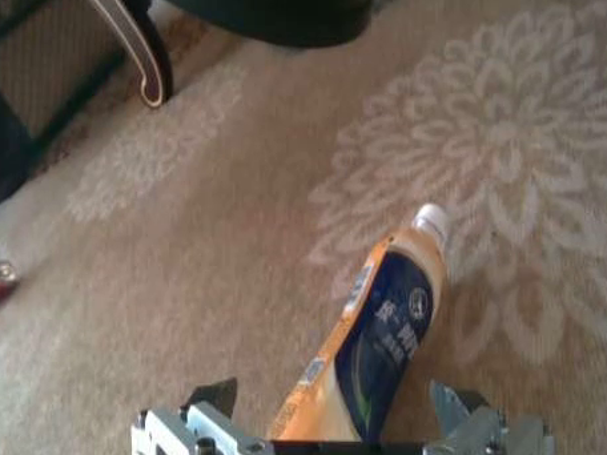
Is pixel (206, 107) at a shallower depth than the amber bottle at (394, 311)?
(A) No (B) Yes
A
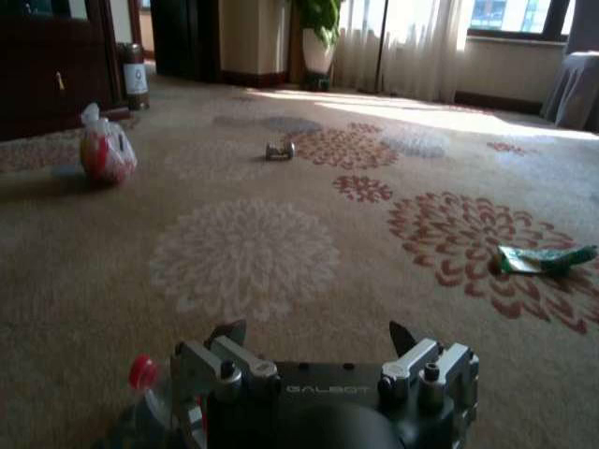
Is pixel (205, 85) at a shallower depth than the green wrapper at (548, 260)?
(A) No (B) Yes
A
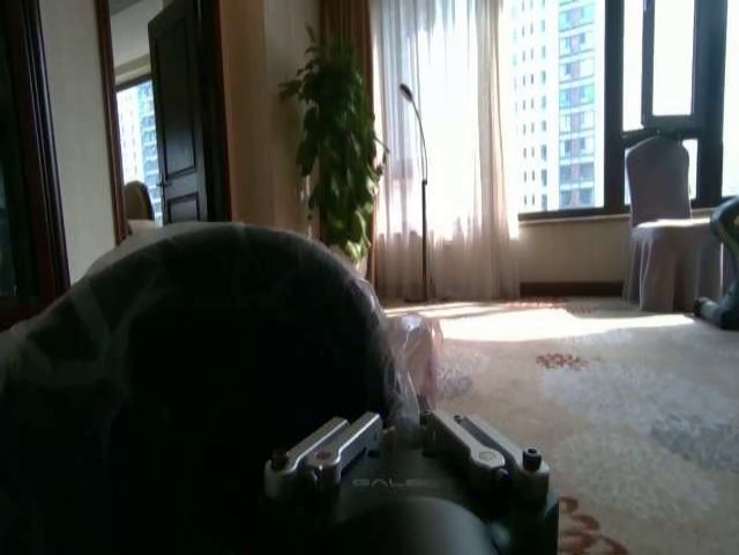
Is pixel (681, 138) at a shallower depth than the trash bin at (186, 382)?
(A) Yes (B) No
B
